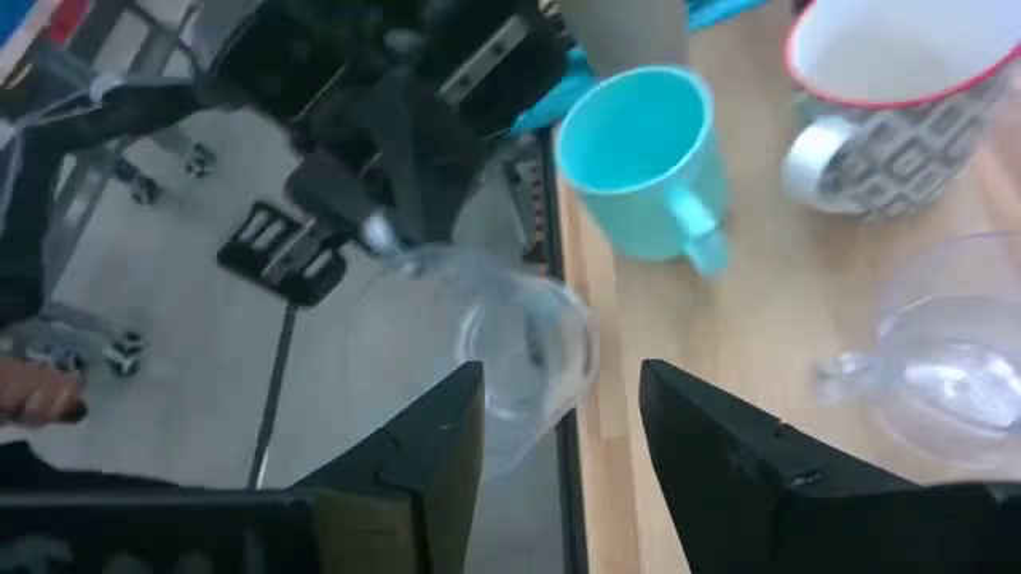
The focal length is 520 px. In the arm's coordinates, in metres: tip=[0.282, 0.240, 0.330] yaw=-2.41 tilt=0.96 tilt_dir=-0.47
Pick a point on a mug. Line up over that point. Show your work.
Mug: at (898, 64)
Spot straight below the gripper: (709, 495)
Gap right in the picture ≈ 0.124 m
Gap up in the picture ≈ 0.167 m
Picture right, in the arm's axes = (cos(yaw), sin(yaw)) = (cos(-2.41), sin(-2.41)) = (-0.744, -0.668)
Picture up, in the arm's axes = (-sin(yaw), cos(yaw)) = (0.668, -0.744)
Move = gap right × picture right + gap up × picture up = 0.124 × (-0.744, -0.668) + 0.167 × (0.668, -0.744) = (0.019, -0.207) m
Goal = tip + move = (0.282, 0.240) + (0.019, -0.207) = (0.301, 0.033) m
Length of the move = √(0.019² + (-0.207)²) = 0.208 m
Already lined up (within 0.02 m)? 0.208 ≥ 0.02, so no
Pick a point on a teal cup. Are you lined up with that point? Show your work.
Teal cup: at (640, 161)
Spot straight below the gripper: (709, 495)
Gap right in the picture ≈ -0.002 m
Gap up in the picture ≈ 0.188 m
Picture right, in the arm's axes = (cos(yaw), sin(yaw)) = (cos(-2.41), sin(-2.41)) = (-0.744, -0.668)
Picture up, in the arm's axes = (-sin(yaw), cos(yaw)) = (0.668, -0.744)
Move = gap right × picture right + gap up × picture up = -0.002 × (-0.744, -0.668) + 0.188 × (0.668, -0.744) = (0.127, -0.139) m
Goal = tip + move = (0.282, 0.240) + (0.127, -0.139) = (0.409, 0.101) m
Length of the move = √(0.127² + (-0.139)²) = 0.188 m
Lined up (within 0.02 m)? 0.188 ≥ 0.02, so no
